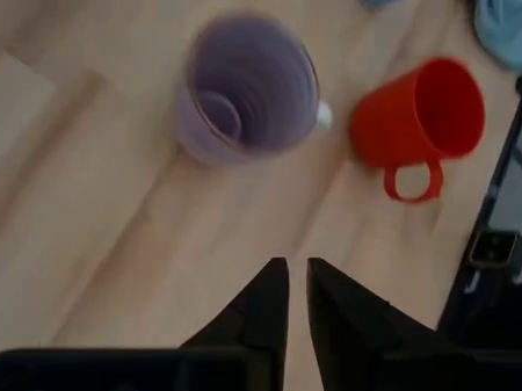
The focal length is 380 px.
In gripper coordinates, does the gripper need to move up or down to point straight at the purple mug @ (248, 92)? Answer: up
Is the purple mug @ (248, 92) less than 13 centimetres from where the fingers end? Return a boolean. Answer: false
